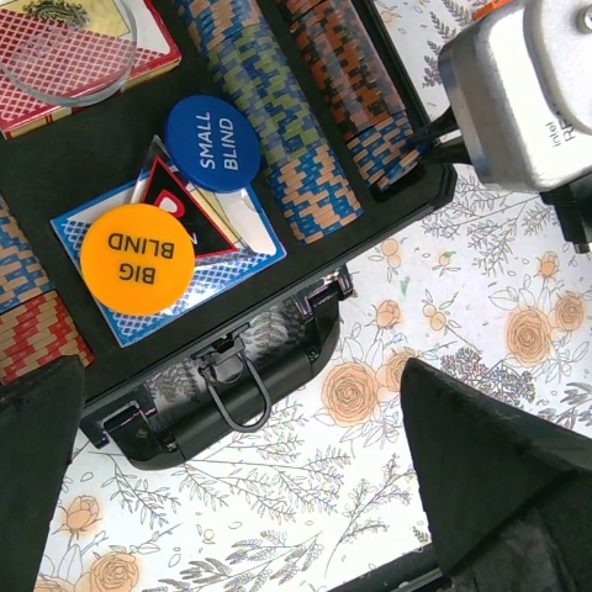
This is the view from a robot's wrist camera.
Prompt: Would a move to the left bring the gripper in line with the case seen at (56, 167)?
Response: yes

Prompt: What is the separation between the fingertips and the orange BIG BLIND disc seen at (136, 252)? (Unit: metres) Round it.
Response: 0.10

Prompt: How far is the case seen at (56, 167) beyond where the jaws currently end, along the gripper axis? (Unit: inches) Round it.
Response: 5

